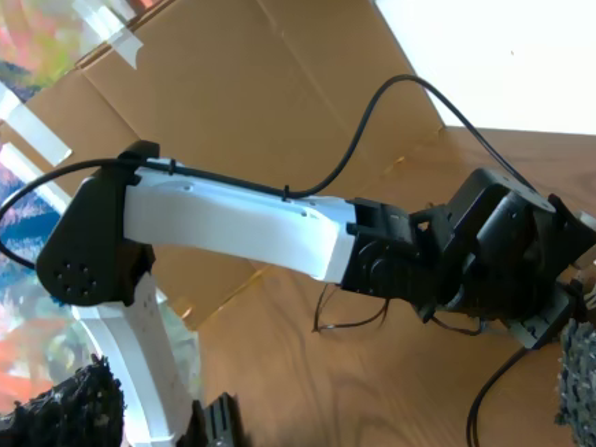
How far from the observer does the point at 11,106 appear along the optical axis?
89.7 cm

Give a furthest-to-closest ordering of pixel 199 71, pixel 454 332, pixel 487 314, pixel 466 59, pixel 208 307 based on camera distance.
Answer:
pixel 208 307 → pixel 199 71 → pixel 466 59 → pixel 454 332 → pixel 487 314

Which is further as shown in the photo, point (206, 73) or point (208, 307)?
point (208, 307)

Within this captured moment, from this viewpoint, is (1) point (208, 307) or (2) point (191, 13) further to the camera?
(1) point (208, 307)

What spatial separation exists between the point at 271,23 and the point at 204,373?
0.736m

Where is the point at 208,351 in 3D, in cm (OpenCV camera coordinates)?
(-18.6, 27.0, 94.7)

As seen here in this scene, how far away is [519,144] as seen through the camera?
817 millimetres

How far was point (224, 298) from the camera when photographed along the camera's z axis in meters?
1.095

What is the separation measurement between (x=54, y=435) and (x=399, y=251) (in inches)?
11.38

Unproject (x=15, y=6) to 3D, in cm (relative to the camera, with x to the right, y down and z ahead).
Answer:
(-52.6, -40.6, 85.4)

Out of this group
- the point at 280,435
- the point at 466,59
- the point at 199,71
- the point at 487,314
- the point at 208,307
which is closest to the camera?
the point at 487,314

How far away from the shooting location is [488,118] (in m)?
0.927

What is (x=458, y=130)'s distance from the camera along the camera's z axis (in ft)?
3.397

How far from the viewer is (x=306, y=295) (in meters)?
0.875

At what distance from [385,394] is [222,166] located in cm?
63.7

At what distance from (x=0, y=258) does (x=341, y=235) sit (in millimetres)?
912

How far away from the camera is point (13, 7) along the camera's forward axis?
0.854m

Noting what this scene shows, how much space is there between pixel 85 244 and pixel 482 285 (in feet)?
1.021

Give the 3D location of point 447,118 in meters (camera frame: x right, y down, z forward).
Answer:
(0.371, -0.259, 1.080)

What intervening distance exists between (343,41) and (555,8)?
0.483 metres

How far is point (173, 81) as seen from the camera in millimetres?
945

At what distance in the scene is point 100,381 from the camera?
93 millimetres
